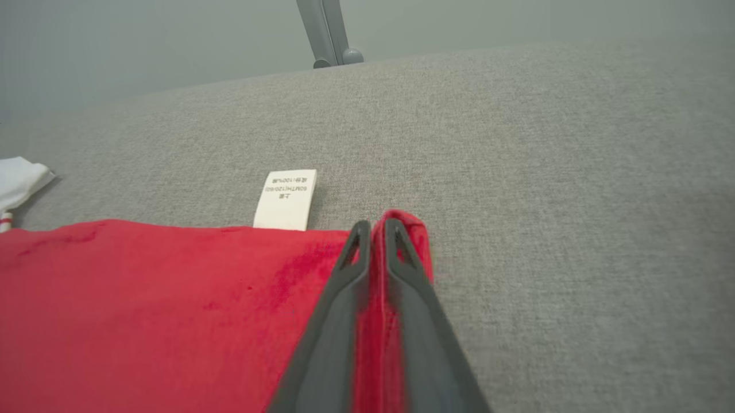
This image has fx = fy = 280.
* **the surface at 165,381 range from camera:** 10cm.
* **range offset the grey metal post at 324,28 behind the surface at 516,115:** 34cm.
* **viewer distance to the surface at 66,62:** 59cm.
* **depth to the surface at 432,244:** 13cm.
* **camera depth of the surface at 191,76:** 60cm.
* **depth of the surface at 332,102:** 21cm.
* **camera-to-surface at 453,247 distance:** 12cm.
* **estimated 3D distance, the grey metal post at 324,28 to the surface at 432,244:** 53cm.
